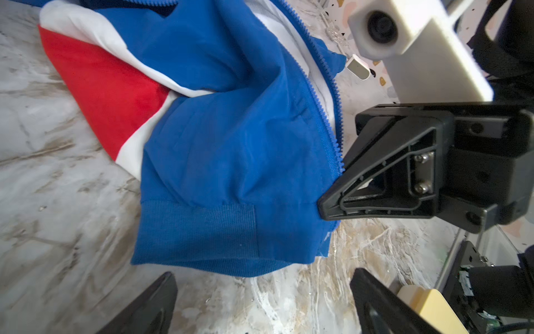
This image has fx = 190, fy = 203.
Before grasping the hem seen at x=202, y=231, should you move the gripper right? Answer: No.
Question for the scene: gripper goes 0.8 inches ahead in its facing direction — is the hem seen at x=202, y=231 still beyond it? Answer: Yes.
